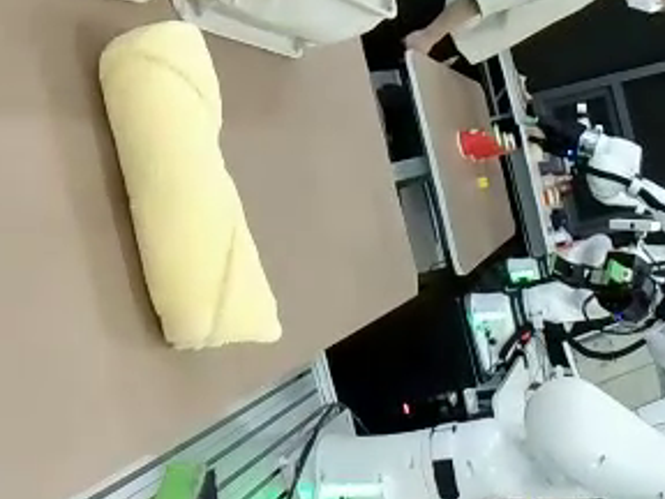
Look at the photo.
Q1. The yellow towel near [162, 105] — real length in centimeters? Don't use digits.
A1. twenty-one centimetres

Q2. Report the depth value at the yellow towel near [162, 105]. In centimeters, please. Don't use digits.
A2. fifty-one centimetres

